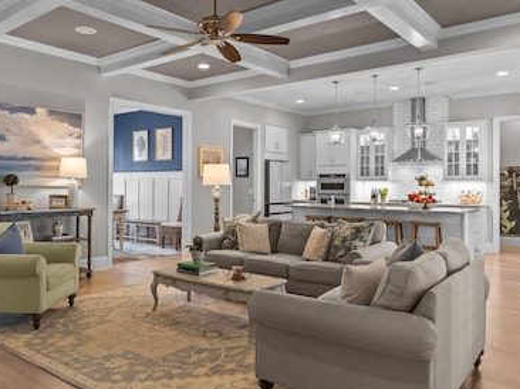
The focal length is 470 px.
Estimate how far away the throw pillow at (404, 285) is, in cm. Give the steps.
Edges: (379, 308), (437, 251)
Actual size: about 37.7 cm
Size in pixels = sqrt((437 - 379)^2 + (308 - 251)^2) = 81 px
Depth = focal length * actual size / size in pixels = 470 * 37.7 / 81 = 218.8 cm
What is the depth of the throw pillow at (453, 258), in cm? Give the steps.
Edges: (447, 239), (461, 269)
Actual size: about 19.6 cm
Size in pixels = sqrt((461 - 447)^2 + (269 - 239)^2) = 33 px
Depth = focal length * actual size / size in pixels = 470 * 19.6 / 33 = 279.2 cm
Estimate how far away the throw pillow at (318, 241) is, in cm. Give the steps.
Edges: (322, 226), (312, 261)
Actual size: about 37.0 cm
Size in pixels = sqrt((322 - 312)^2 + (261 - 226)^2) = 36 px
Depth = focal length * actual size / size in pixels = 470 * 37.0 / 36 = 483.1 cm
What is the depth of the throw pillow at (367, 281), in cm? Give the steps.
Edges: (341, 275), (384, 274)
Actual size: about 22.1 cm
Size in pixels = sqrt((384 - 341)^2 + (275 - 274)^2) = 43 px
Depth = focal length * actual size / size in pixels = 470 * 22.1 / 43 = 241.6 cm
